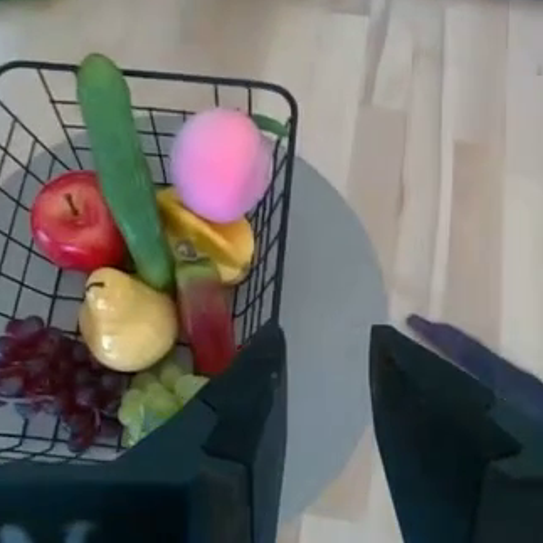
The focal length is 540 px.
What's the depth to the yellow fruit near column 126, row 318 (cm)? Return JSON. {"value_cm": 38.3}
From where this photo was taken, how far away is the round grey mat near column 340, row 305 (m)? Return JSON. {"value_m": 0.458}
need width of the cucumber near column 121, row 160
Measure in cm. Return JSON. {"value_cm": 3.5}
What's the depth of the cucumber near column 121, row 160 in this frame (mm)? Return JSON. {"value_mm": 374}
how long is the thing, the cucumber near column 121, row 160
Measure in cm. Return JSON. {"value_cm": 16.6}
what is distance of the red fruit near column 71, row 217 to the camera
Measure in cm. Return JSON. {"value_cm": 40.7}
